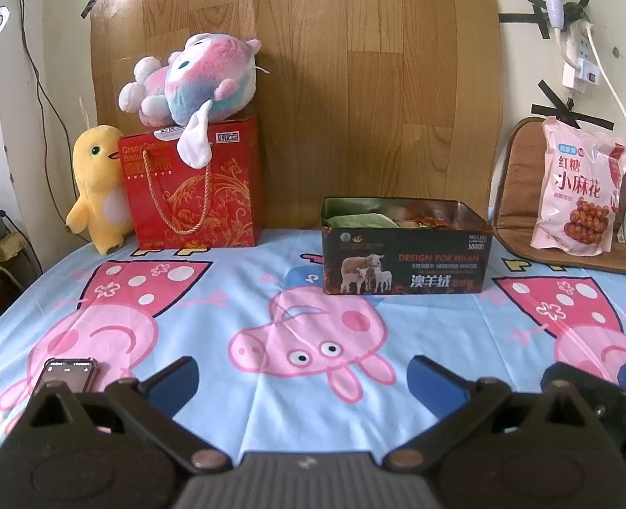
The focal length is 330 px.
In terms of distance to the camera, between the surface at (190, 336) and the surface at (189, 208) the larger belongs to the surface at (189, 208).
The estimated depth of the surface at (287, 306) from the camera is 35.8 centimetres.
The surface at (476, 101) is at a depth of 45.0 centimetres.
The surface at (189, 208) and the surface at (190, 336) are 22.2 centimetres apart.
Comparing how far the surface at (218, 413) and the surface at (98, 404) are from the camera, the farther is the surface at (218, 413).
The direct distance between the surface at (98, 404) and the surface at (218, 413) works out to 18.7 centimetres.
